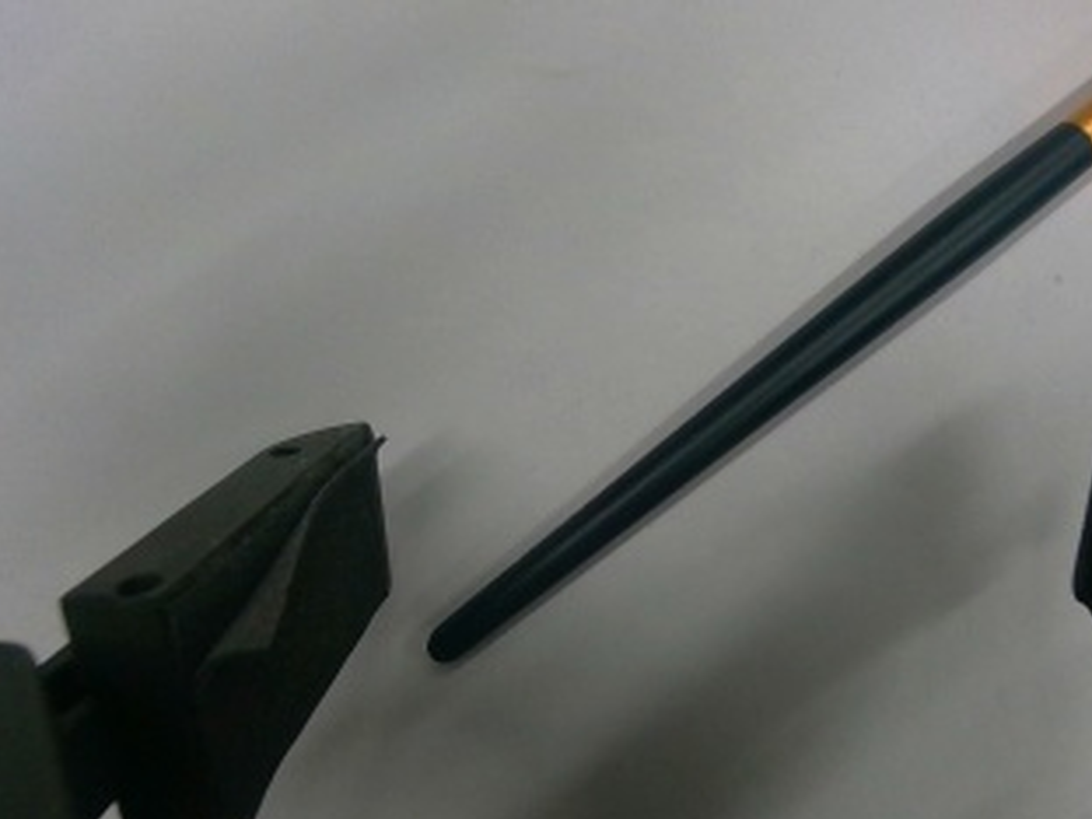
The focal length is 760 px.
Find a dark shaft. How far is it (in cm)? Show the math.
Location: (1009, 197)
Edge pixels: (432, 656), (1087, 136)
Span in pixels = √((1087 − 432)² + (656 − 136)²) = 836 px
Physical span ≈ 11.3 cm
Distance = focal length × physical span / span in pixels = 760 × 11.3 / 836 = 10.3 cm
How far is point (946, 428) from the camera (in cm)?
10.8
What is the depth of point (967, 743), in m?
0.11
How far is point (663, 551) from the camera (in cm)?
10.5
